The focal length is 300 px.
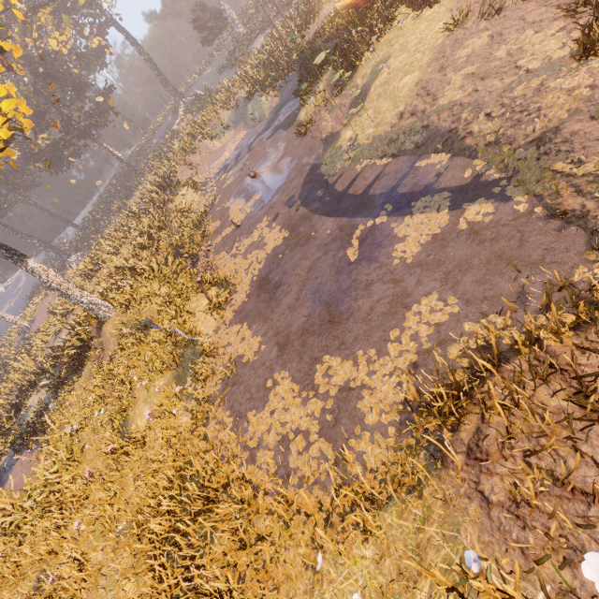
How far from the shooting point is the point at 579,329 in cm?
348

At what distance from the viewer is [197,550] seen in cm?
527

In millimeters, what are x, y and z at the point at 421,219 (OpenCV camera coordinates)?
(2499, -1638, 6129)

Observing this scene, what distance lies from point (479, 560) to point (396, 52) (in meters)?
13.6

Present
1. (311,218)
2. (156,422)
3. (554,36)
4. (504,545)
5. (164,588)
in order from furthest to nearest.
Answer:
(311,218)
(156,422)
(554,36)
(164,588)
(504,545)

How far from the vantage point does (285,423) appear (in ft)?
18.4

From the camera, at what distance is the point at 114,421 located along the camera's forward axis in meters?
9.36

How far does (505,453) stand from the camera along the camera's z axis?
299cm

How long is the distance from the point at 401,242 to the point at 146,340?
9330 mm

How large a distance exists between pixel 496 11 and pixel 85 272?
2700 cm

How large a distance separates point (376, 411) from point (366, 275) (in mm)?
2824

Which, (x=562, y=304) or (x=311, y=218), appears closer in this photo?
(x=562, y=304)

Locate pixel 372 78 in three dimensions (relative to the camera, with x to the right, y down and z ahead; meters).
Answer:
(2.68, -8.18, 11.07)

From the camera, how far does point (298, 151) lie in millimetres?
13352

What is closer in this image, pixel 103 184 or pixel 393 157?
pixel 393 157

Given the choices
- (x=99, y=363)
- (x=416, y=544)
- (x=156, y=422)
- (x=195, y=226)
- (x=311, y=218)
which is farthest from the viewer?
(x=195, y=226)

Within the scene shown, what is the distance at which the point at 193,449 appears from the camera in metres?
6.30

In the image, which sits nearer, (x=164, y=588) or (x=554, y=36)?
(x=164, y=588)

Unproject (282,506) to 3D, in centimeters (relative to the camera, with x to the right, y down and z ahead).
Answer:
(-26, 310, 448)

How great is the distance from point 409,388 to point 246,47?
152 feet

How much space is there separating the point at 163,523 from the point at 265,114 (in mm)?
23791

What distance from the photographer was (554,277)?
399 cm

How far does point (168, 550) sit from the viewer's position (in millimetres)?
5465
